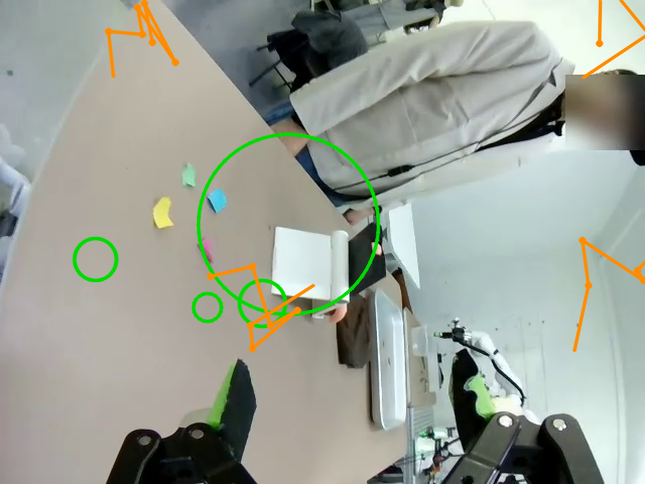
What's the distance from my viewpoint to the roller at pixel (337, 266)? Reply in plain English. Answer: Depth: 20.6 inches.
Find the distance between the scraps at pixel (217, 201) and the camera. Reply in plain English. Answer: That's 16.3 inches.
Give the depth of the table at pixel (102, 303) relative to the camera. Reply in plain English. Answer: It's 9.9 inches away.
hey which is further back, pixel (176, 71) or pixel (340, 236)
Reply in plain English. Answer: I think pixel (340, 236).
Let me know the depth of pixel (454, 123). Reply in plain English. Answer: Estimated at 29.0 inches.
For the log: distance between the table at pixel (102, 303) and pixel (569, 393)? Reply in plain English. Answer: About 154.6 inches apart.
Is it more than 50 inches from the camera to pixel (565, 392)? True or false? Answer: true
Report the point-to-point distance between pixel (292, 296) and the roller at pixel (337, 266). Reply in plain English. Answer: Roughly 3.3 inches in a straight line.
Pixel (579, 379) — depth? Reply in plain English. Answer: About 111.1 inches.
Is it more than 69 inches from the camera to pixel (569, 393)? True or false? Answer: true
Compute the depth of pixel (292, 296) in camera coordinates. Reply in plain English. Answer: Around 21.5 inches.
